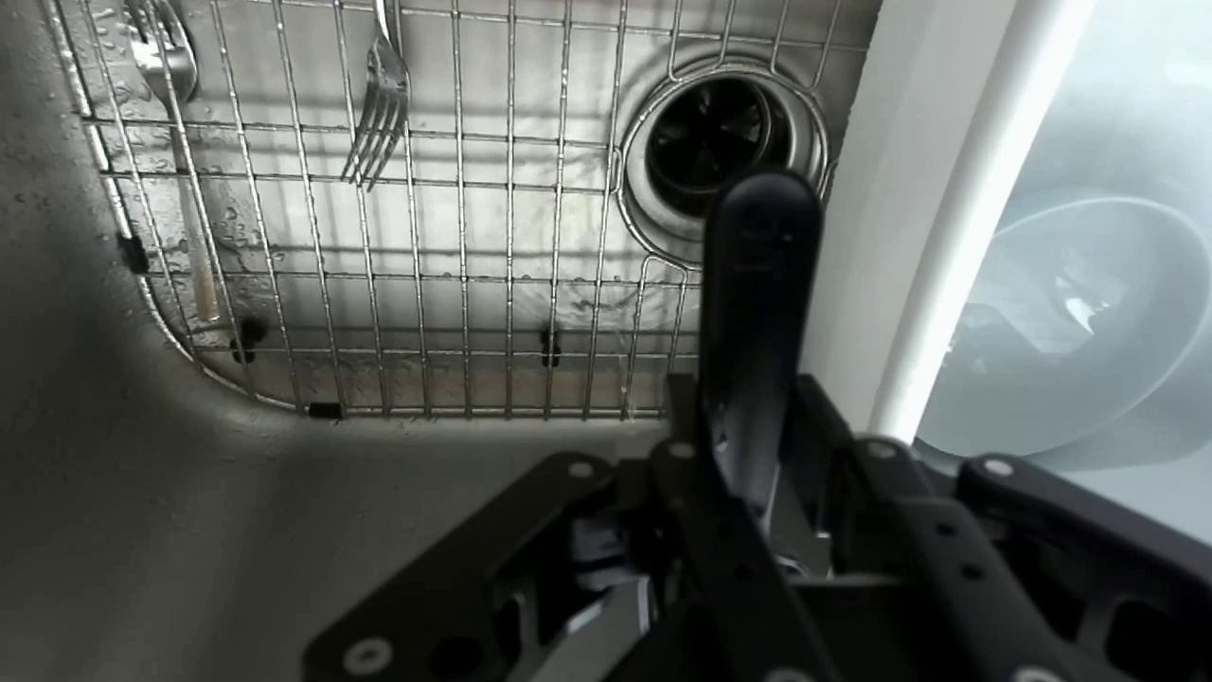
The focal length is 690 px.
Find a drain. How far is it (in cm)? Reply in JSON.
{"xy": [710, 133], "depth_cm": 42.2}
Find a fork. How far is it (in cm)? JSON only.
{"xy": [383, 104], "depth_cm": 35.8}
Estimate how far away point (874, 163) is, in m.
0.320
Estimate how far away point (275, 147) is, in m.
0.374
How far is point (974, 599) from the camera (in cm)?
8.2
